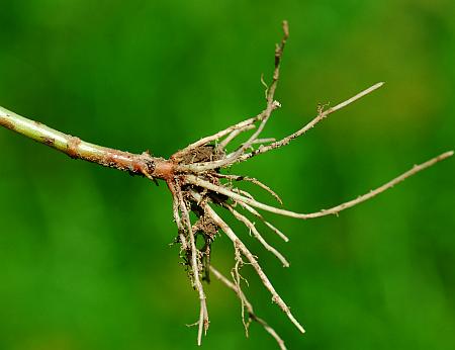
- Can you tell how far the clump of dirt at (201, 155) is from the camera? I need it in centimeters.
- 21.8 centimeters
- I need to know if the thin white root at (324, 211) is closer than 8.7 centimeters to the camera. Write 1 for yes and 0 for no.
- 0
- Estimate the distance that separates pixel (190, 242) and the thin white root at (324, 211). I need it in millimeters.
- 26 millimeters
